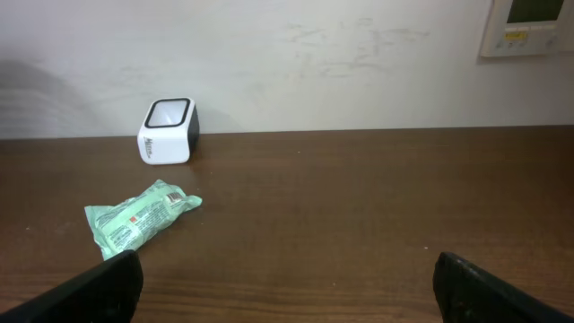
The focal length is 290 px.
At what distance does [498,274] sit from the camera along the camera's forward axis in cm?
29.0

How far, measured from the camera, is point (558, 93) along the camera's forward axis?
0.568 metres

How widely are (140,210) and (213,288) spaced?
0.390 feet

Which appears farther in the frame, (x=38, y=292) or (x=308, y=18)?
(x=308, y=18)

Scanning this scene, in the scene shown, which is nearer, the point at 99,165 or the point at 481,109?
the point at 99,165

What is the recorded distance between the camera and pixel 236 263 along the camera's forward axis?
1.059 ft

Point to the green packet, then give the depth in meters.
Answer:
(142, 215), 0.319 meters

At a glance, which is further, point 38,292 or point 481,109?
point 481,109

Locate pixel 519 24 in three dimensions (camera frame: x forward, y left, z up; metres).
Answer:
(0.499, -0.408, 0.235)

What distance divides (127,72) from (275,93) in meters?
0.310

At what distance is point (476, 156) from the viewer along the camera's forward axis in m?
0.499

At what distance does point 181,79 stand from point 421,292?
55.5 centimetres

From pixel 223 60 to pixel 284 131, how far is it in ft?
0.628

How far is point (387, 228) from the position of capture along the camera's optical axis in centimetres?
35.8

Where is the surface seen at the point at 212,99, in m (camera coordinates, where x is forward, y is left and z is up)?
(0.617, 0.153, 0.130)

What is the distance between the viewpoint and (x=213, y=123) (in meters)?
0.645

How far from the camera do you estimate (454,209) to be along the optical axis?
381 mm

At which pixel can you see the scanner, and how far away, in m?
(168,132), 0.509 m

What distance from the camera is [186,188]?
46.0 cm
